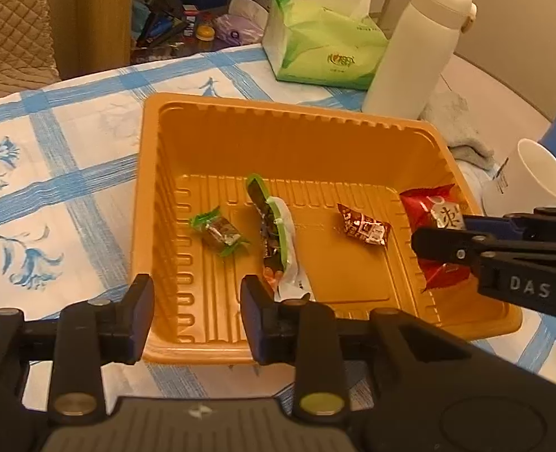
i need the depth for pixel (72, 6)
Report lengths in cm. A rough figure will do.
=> Pixel (72, 6) sits about 100 cm away.
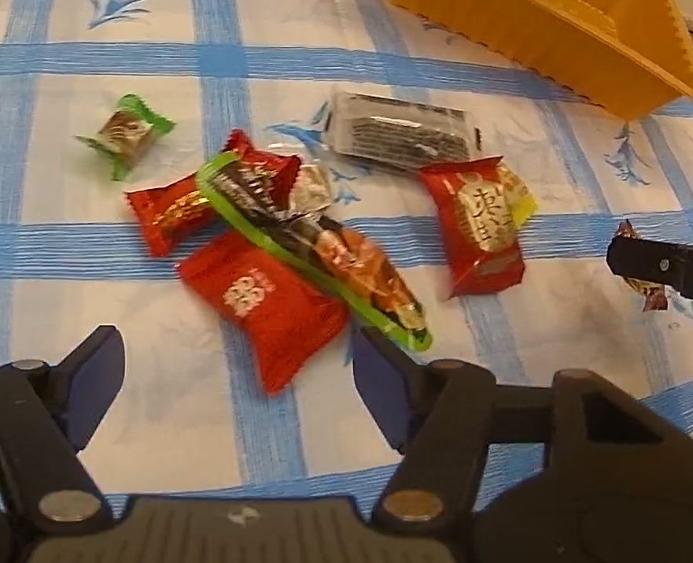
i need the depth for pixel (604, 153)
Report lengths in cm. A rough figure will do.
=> Pixel (604, 153) sits about 38 cm away.
